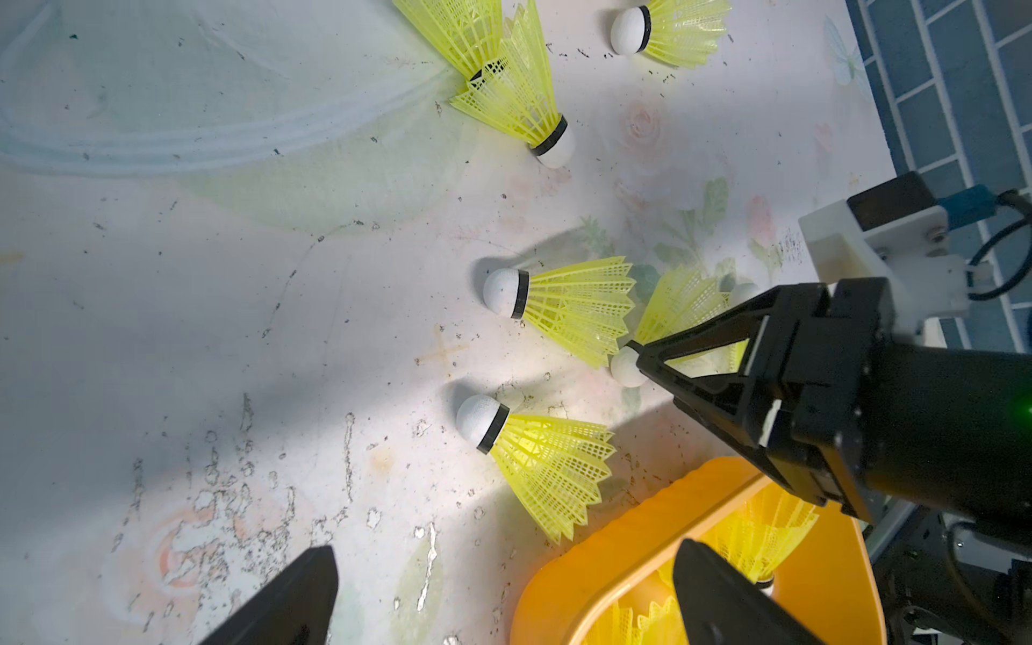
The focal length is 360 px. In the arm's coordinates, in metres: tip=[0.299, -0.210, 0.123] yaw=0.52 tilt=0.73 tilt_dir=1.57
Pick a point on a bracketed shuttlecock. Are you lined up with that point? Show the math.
Bracketed shuttlecock: pixel (510, 97)
Where the gripper would land, going straight down: (420, 471)
Offset right in the picture ≈ 0.036 m
Offset up in the picture ≈ 0.196 m
Picture right, in the arm's axes = (cos(yaw), sin(yaw)) = (cos(0.52), sin(0.52)) = (0.868, 0.497)
Picture up, in the arm's axes = (-sin(yaw), cos(yaw)) = (-0.497, 0.868)
Move = offset right × picture right + offset up × picture up = 0.036 × (0.868, 0.497) + 0.196 × (-0.497, 0.868) = (-0.066, 0.188) m
Goal = tip + move = (0.299, -0.210) + (-0.066, 0.188) = (0.233, -0.022) m
Length of the move = √((-0.066)² + 0.188²) = 0.199 m
Lined up (within 0.02 m)? 0.199 ≥ 0.02, so no
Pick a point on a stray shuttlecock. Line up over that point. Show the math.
Stray shuttlecock: pixel (675, 30)
Where the gripper would land, going straight down: (420, 471)
Offset right in the picture ≈ 0.174 m
Offset up in the picture ≈ 0.297 m
Picture right, in the arm's axes = (cos(yaw), sin(yaw)) = (cos(0.52), sin(0.52)) = (0.868, 0.497)
Picture up, in the arm's axes = (-sin(yaw), cos(yaw)) = (-0.497, 0.868)
Move = offset right × picture right + offset up × picture up = 0.174 × (0.868, 0.497) + 0.297 × (-0.497, 0.868) = (0.003, 0.344) m
Goal = tip + move = (0.299, -0.210) + (0.003, 0.344) = (0.302, 0.134) m
Length of the move = √(0.003² + 0.344²) = 0.344 m
Already lined up (within 0.02 m)? 0.344 ≥ 0.02, so no
